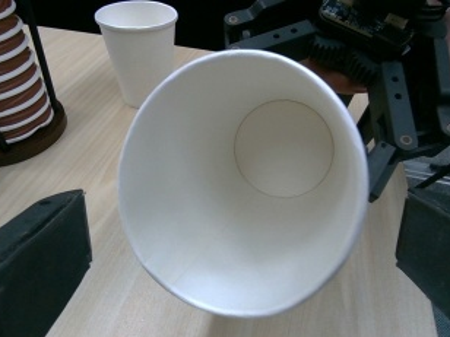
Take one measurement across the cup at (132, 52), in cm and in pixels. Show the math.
Physical span: about 6.4 cm
Endpoints: (111, 60), (173, 38)
Apparent span = sqrt((173 - 111)^2 + (60 - 38)^2) = 66 px
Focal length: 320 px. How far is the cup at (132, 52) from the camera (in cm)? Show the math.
Distance = focal length * physical span / apparent span = 320 * 6.4 / 66 = 31.0 cm
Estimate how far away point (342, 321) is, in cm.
19.6
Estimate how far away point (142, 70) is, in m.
0.310
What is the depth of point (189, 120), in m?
0.137
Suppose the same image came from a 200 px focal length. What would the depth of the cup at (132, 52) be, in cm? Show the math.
Distance = focal length * physical span / apparent span = 200 * 6.4 / 66 = 19.4 cm
